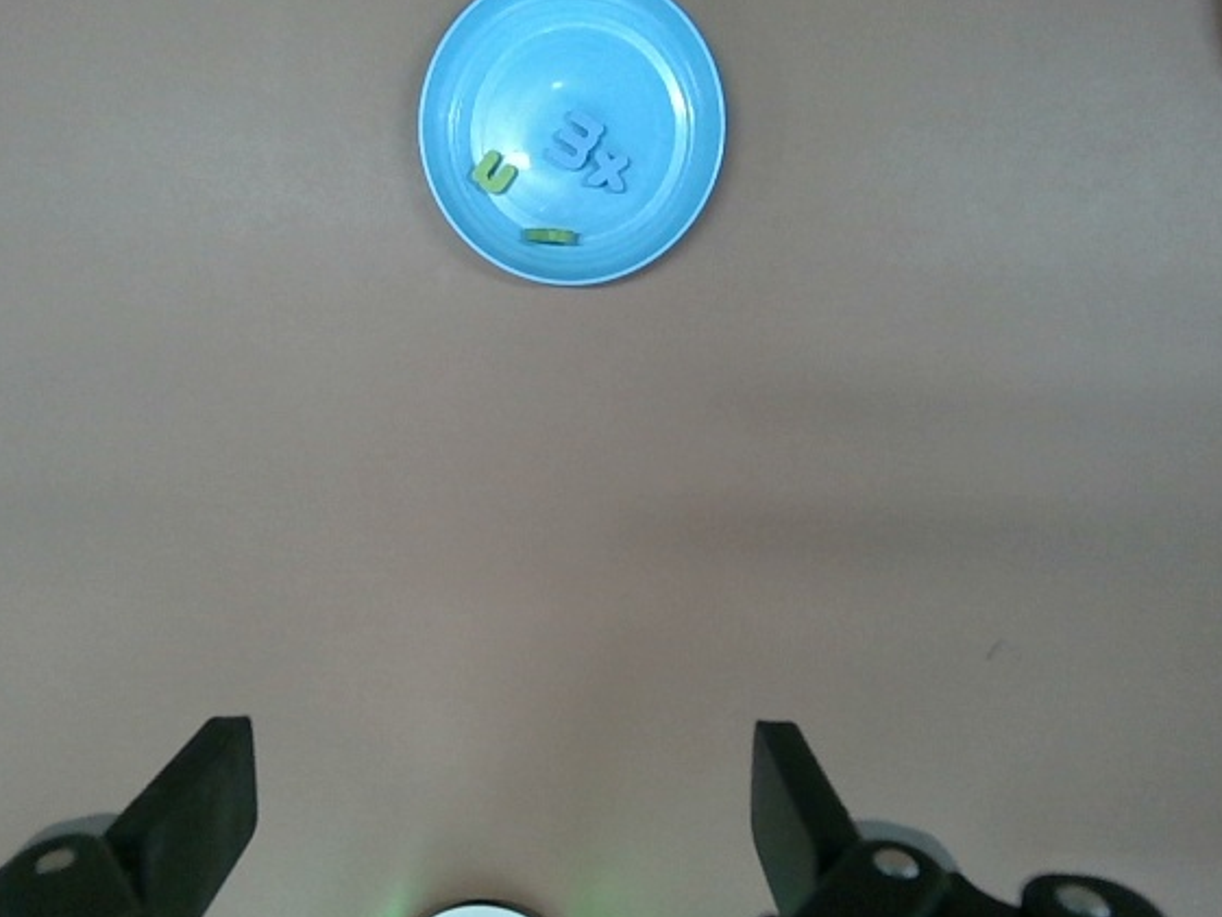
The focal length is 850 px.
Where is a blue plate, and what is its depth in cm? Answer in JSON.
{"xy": [571, 112], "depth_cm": 56.2}
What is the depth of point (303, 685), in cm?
66.6
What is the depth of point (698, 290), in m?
0.591
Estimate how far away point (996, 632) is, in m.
0.638
